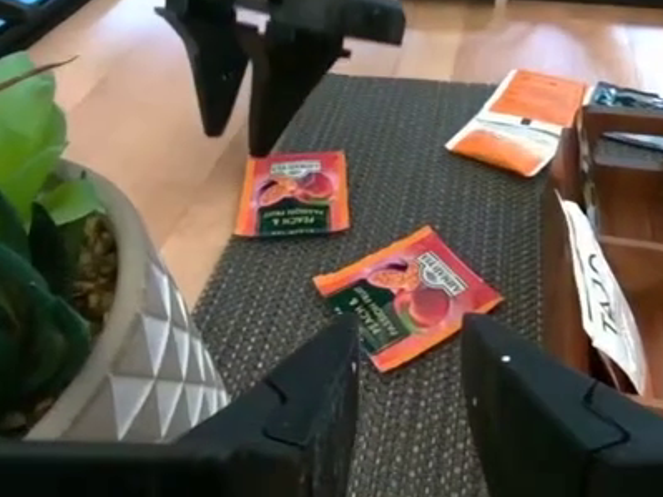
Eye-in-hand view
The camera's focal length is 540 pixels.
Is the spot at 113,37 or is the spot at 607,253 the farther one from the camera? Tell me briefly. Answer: The spot at 113,37 is the more distant one.
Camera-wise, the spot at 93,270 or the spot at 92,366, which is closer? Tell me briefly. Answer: It's the spot at 92,366.
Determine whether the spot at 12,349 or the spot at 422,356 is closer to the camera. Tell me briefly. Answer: The spot at 12,349.
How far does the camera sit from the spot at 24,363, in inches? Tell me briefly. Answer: Estimated at 4.4 in.
